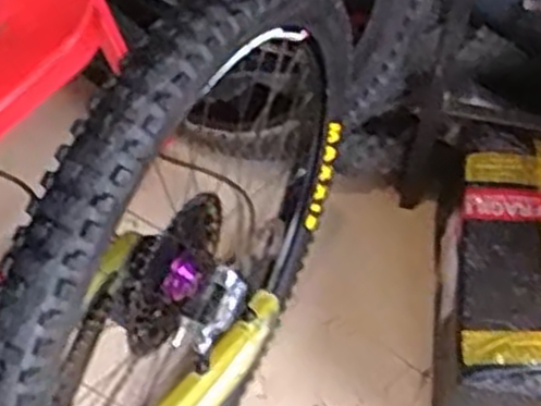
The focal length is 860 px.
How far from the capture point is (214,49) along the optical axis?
2.208ft

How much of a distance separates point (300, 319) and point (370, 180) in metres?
0.247

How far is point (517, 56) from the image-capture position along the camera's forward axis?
1331 mm

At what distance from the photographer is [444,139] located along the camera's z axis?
4.182ft

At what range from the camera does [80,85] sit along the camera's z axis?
56.66 inches

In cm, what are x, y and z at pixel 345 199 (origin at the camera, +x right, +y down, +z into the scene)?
(11.9, -0.5, 136.4)

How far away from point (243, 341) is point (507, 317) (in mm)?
380

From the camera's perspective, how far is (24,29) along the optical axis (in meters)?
1.109

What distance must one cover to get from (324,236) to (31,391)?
0.795 m

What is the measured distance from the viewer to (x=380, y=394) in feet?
3.972

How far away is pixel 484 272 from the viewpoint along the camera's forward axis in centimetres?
107.9

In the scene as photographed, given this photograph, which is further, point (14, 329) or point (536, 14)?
point (536, 14)

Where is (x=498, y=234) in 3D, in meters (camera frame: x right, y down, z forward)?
(0.292, 0.041, 1.105)

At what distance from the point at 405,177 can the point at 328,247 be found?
0.169 meters

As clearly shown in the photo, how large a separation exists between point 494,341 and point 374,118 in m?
0.420

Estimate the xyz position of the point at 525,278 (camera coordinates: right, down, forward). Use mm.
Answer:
(318, 94, 1075)

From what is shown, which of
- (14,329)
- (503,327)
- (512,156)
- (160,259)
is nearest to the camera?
(14,329)

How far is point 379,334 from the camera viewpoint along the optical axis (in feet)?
4.270

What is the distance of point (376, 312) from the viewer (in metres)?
1.313

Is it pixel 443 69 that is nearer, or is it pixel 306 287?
pixel 443 69

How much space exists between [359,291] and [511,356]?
14.06 inches

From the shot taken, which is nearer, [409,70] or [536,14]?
[409,70]

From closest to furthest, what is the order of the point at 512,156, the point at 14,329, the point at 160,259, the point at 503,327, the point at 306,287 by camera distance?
the point at 14,329
the point at 160,259
the point at 503,327
the point at 512,156
the point at 306,287
